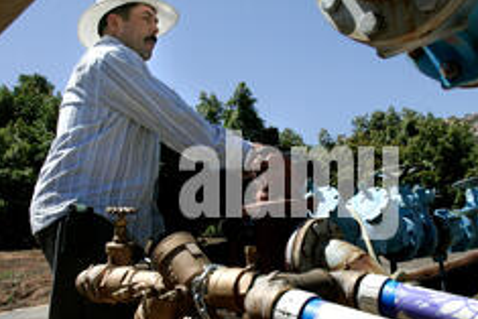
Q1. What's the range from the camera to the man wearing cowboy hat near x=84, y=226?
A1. The estimated depth of the man wearing cowboy hat near x=84, y=226 from the camera is 6.5ft.

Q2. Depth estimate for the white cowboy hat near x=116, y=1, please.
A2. From where the picture was taken, the white cowboy hat near x=116, y=1 is about 7.6ft away.

